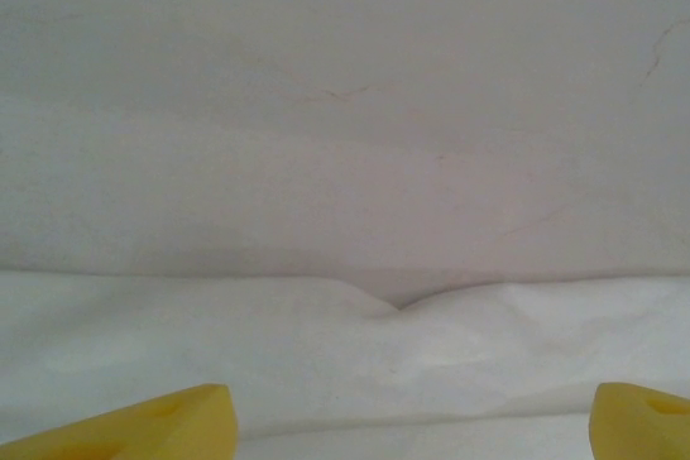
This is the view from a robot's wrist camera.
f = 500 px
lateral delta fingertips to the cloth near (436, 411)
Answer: Close to 1.1 centimetres to the right.
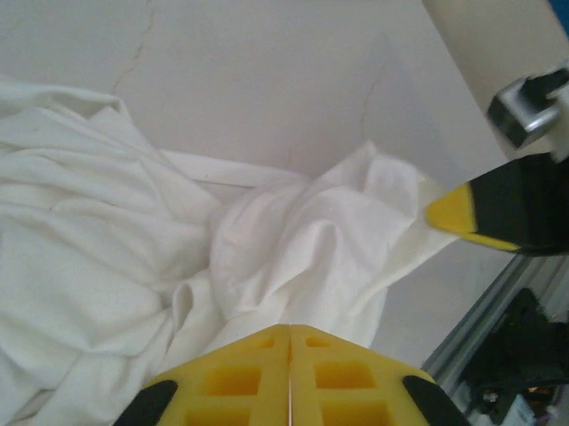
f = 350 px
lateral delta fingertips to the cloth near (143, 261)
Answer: Close to 9.5 centimetres to the left.
